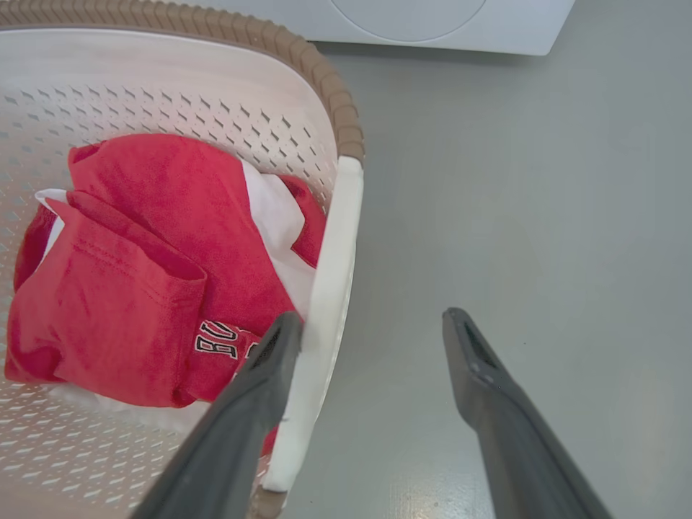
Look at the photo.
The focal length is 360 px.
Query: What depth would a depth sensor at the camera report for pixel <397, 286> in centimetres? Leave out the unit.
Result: 26.0
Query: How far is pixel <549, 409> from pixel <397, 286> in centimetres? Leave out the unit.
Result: 13.3
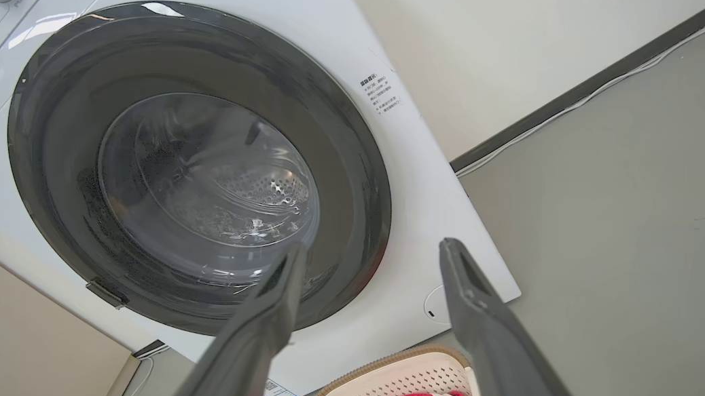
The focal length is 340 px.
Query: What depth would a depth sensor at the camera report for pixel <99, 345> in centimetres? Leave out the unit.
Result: 134.5
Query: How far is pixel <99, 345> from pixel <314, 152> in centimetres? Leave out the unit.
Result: 148.6
